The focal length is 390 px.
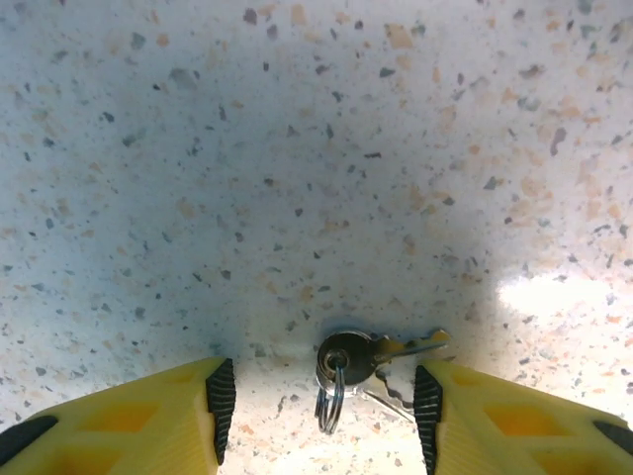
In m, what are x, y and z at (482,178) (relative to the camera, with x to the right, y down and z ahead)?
(0.032, -0.011, 0.075)

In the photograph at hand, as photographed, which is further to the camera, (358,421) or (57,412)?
(358,421)

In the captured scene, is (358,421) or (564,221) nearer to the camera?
(564,221)

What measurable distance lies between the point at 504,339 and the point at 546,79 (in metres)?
0.06

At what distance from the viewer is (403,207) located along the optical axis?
0.257ft

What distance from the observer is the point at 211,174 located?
0.258 feet

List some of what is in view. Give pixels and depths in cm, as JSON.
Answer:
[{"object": "key", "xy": [368, 354], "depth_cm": 8.8}]

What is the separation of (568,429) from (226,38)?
0.287 ft

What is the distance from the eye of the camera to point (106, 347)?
9.5cm

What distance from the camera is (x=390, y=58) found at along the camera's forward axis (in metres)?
0.07

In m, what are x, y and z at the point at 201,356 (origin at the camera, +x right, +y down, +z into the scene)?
(-0.028, 0.029, 0.094)

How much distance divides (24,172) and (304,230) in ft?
0.20

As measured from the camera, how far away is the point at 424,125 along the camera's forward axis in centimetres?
7.3

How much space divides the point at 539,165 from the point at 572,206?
0.036 ft

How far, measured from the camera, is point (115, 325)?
9.3cm

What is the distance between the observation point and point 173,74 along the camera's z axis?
73mm

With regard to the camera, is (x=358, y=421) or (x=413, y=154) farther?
(x=358, y=421)

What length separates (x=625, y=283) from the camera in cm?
8.0
